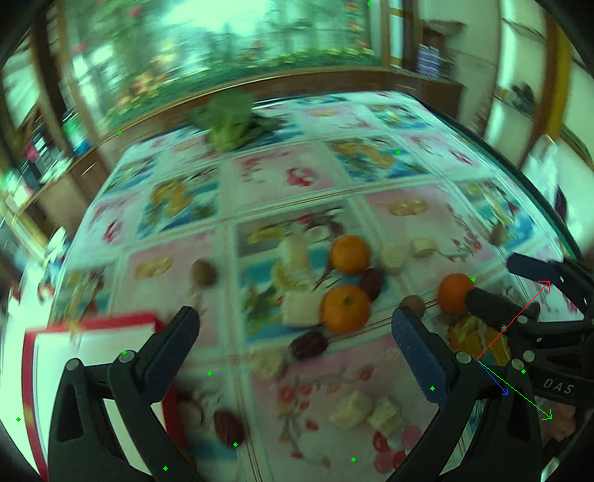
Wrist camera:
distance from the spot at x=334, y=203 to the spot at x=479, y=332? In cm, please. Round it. 20 centimeters
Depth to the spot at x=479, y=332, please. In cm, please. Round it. 13 centimeters
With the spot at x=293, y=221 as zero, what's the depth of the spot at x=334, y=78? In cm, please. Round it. 76 centimeters
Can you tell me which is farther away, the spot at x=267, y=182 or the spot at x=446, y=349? the spot at x=267, y=182
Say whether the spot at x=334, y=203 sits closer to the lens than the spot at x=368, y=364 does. no
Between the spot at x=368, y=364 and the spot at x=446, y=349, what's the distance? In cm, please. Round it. 9 centimeters
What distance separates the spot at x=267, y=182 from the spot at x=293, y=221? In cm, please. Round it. 8 centimeters
